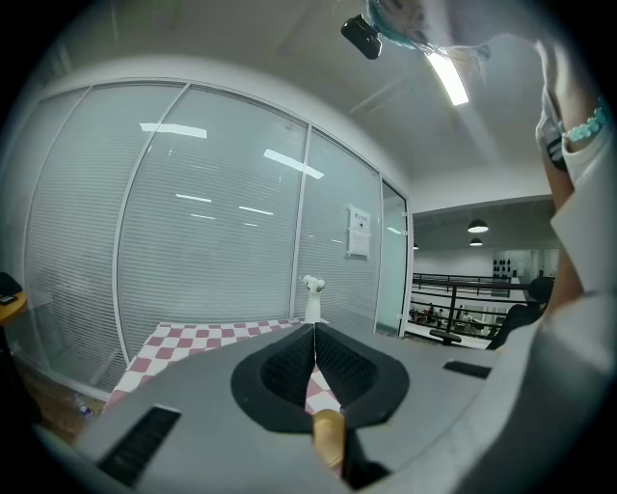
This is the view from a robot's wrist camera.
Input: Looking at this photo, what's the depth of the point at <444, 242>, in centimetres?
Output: 462.5 centimetres
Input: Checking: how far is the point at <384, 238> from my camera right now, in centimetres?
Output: 168.0 centimetres
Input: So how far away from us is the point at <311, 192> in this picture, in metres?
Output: 1.093 metres
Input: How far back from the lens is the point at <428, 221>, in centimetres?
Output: 466.5 centimetres
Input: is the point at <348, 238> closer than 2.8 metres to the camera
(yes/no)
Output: yes
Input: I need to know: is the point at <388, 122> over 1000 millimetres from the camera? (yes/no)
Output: yes
